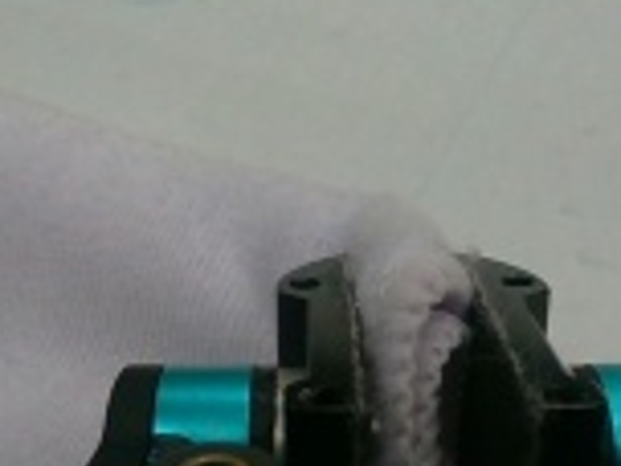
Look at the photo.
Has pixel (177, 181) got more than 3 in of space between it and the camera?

Yes.

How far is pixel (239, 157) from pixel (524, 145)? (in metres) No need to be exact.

0.06 m.

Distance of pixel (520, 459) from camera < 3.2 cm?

No.

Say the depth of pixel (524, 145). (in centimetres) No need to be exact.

17 cm.

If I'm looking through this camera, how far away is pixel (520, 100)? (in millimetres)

183 mm.

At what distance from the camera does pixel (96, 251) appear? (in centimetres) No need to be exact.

15 cm.

